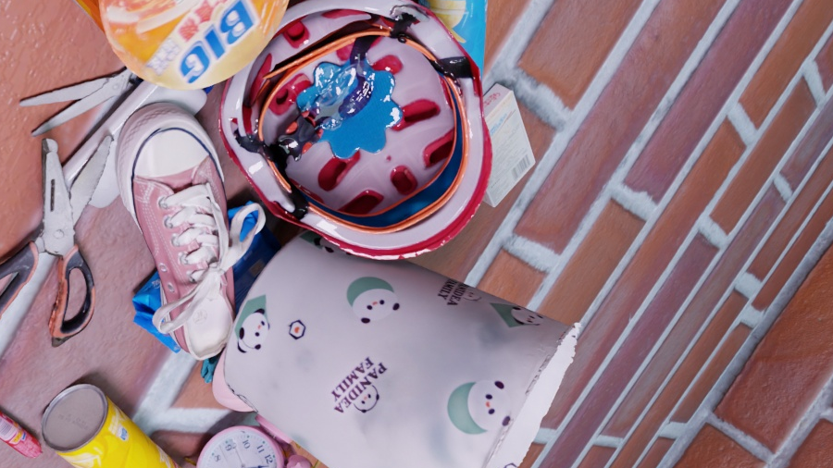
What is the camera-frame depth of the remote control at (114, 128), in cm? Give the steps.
Edges: (198, 90), (90, 205)
True size across the line of sight ≈ 12.9 cm
Size in pixels = √((198 − 90)² + (205 − 90)²) = 158 px
Focal length ≈ 850 px
Depth = focal length × true size ÷ size in pixels = 850 × 12.9 ÷ 158 = 69.4 cm
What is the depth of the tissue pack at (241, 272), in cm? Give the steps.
Edges: (147, 331), (270, 230)
True size across the line of sight ≈ 15.5 cm
Size in pixels = √((270 − 147)² + (331 − 230)²) = 159 px
Depth = focal length × true size ÷ size in pixels = 850 × 15.5 ÷ 159 = 82.9 cm
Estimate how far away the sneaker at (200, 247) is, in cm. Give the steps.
Edges: (156, 102), (218, 354)
True size across the line of sight ≈ 21.6 cm
Size in pixels = √((218 − 156)² + (354 − 102)²) = 260 px
Depth = focal length × true size ÷ size in pixels = 850 × 21.6 ÷ 260 = 70.6 cm
